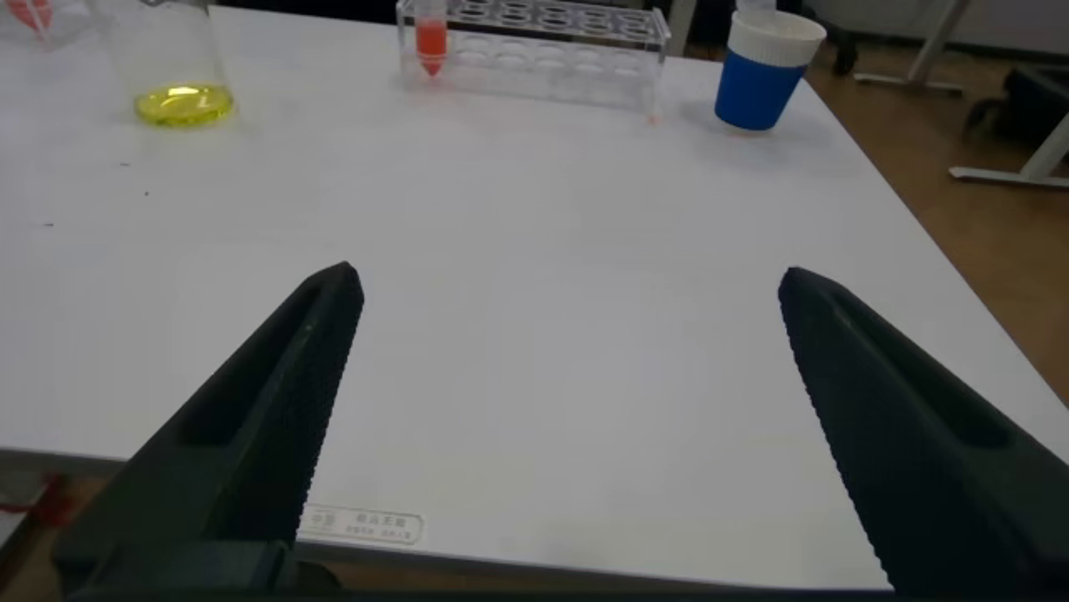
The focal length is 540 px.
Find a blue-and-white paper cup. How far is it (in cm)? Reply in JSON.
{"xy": [774, 40], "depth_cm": 43.3}
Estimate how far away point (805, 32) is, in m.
0.46
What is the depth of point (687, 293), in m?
0.34
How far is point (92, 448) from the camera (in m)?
0.23
